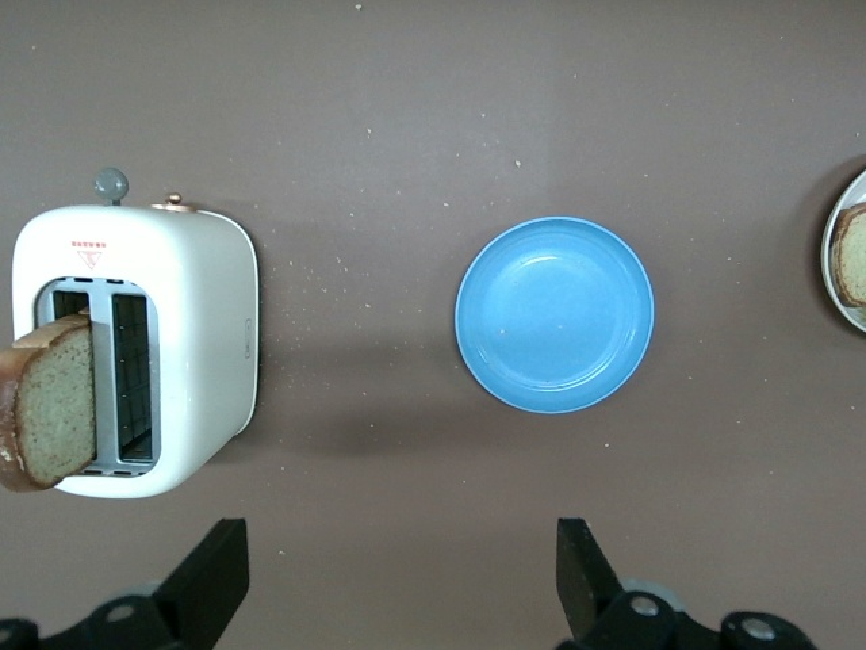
If the blue plate at column 555, row 298 were picked up and set down at the toaster, which way would it have moved across the image: left or right?
(1) right (2) left
Answer: 2
Pretend the robot grabs the blue plate at column 555, row 298 and brings it to the slice. Does the gripper carry it left or right in the frame?
(1) left (2) right
Answer: 1
does moving the slice to the blue plate at column 555, row 298 mean bringing it closer to the camera or farther from the camera?
(1) farther (2) closer
Answer: 1
